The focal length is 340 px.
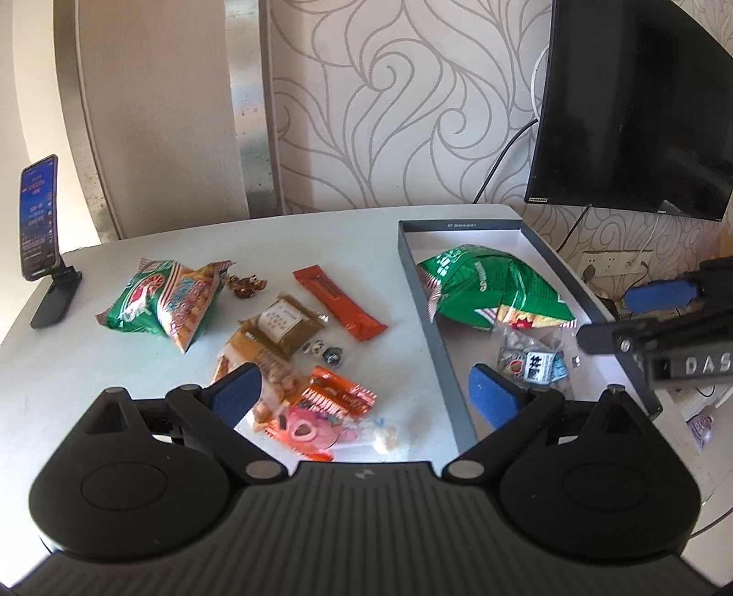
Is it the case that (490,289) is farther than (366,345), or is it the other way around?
(366,345)

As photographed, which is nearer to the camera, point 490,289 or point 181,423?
point 181,423

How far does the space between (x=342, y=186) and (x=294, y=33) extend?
0.293m

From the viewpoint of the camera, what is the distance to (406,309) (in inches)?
13.38

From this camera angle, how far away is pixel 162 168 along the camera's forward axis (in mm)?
482

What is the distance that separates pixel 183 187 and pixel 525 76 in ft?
2.112

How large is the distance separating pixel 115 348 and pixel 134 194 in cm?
35.2

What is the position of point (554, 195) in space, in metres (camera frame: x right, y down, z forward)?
(0.358, -0.176, 0.567)

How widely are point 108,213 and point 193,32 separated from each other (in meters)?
0.360

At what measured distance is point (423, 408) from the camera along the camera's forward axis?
25.2 centimetres

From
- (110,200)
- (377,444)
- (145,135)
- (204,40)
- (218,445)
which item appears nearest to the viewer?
(218,445)

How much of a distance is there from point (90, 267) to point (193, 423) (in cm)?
50.8

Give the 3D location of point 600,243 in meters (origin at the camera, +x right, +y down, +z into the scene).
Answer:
(0.627, -0.120, 0.757)

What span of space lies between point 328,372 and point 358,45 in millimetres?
492

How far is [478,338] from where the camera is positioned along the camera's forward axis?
30.5 cm

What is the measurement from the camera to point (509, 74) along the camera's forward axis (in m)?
0.491

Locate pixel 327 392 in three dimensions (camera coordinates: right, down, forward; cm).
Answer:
(-2.8, 7.6, 24.1)

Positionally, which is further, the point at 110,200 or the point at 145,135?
the point at 110,200

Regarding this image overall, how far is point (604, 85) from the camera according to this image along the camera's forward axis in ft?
1.380

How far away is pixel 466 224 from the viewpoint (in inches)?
15.98

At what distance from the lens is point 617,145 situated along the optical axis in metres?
0.500

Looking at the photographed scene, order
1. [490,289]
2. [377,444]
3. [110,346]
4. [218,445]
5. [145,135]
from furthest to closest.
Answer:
1. [145,135]
2. [110,346]
3. [490,289]
4. [377,444]
5. [218,445]

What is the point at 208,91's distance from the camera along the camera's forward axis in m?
0.420
